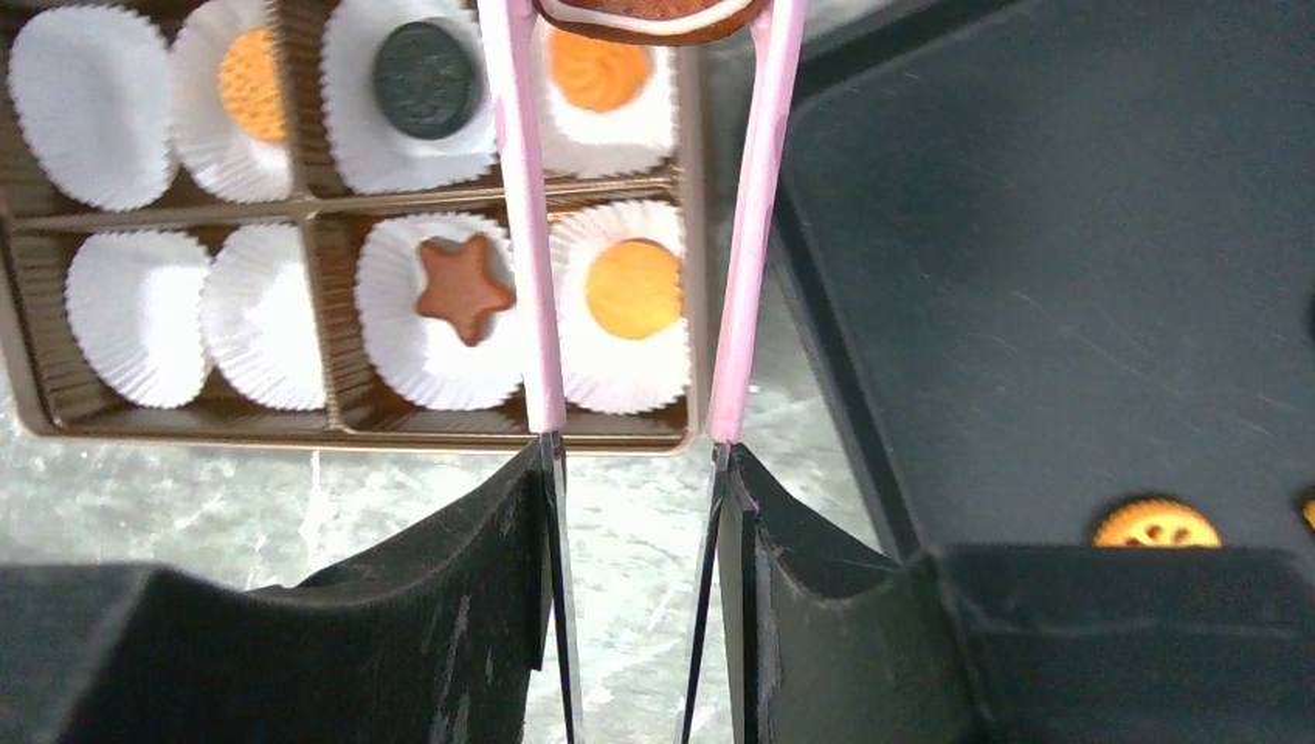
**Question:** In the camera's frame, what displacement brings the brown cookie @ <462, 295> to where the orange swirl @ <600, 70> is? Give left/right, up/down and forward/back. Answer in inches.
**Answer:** 2.5 inches to the right, then 3.4 inches up, then 1.2 inches back

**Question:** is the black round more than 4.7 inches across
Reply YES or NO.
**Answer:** NO

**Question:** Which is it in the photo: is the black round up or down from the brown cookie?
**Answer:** up

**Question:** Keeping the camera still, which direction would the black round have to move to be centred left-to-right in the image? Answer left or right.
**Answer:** right

